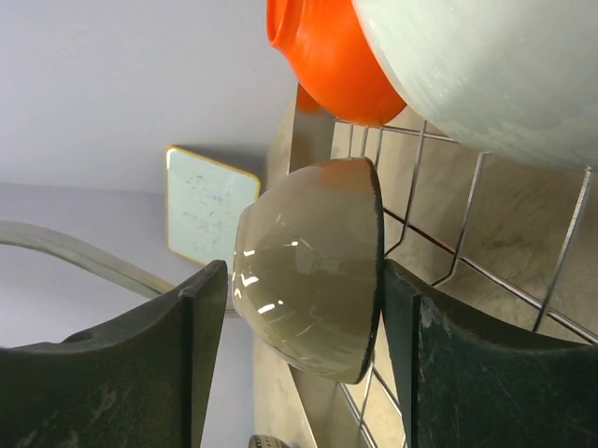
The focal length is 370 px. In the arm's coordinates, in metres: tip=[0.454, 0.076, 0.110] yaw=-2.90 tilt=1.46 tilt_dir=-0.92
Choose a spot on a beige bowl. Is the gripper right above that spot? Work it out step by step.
Beige bowl: pixel (308, 280)
Going straight down, the gripper lands at: (498, 274)
Error right in the image: about 0.024 m (as if seen from straight overhead; perspective puts the point's pixel left of the landing spot)
Error up in the image: about -0.008 m
Image right, in the arm's axes = (cos(yaw), sin(yaw)) = (cos(-2.90), sin(-2.90)) = (-0.971, -0.239)
Image up, in the arm's axes = (-sin(yaw), cos(yaw)) = (0.239, -0.971)
Move = error right * image right + error up * image up = 0.024 * (-0.971, -0.239) + (-0.008) * (0.239, -0.971) = (-0.025, 0.002) m
New position = tip + move = (0.454, 0.076) + (-0.025, 0.002) = (0.429, 0.078) m
Length of the move = sqrt((-0.025)^2 + 0.002^2) = 0.025 m
Lined up (within 0.02 m)? 0.025 >= 0.02, so no
